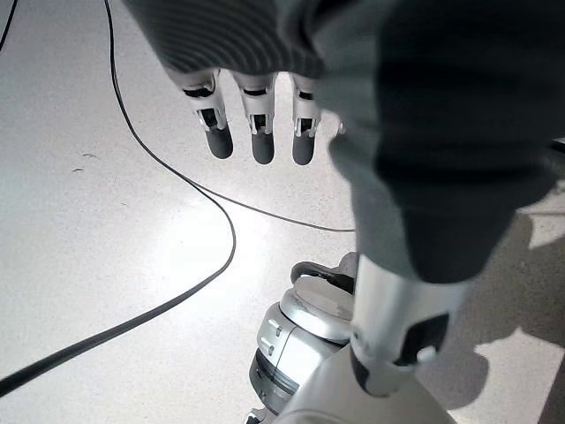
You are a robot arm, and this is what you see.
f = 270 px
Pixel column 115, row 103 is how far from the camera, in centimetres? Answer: 65.1 cm
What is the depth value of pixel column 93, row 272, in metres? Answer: 0.664 m
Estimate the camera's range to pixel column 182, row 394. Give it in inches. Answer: 24.3 in
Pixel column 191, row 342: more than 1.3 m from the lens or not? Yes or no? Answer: no
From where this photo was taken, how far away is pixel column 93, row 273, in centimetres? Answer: 66.4 cm
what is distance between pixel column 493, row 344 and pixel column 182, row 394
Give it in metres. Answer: 0.646 m
